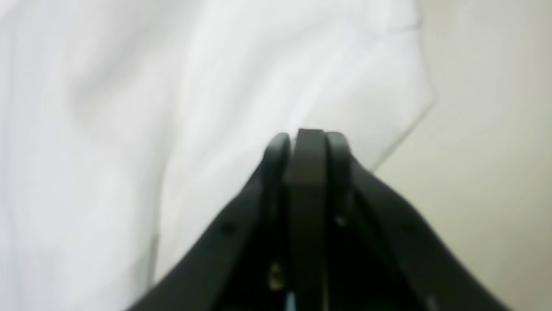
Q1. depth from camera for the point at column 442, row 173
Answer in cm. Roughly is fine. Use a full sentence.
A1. Relative to the camera, the point at column 442, row 173 sits at a depth of 12 cm.

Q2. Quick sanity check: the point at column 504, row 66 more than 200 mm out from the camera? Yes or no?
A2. No.

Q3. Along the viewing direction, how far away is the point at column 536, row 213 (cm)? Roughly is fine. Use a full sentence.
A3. Measured from the camera, the point at column 536, row 213 is 12 cm away.

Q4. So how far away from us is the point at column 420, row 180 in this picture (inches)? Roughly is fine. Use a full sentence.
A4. Seen from the camera, the point at column 420, row 180 lies at a depth of 5 in.

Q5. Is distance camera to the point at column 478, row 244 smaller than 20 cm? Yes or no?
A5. Yes.

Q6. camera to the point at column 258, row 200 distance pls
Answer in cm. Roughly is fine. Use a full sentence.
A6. Seen from the camera, the point at column 258, row 200 lies at a depth of 9 cm.

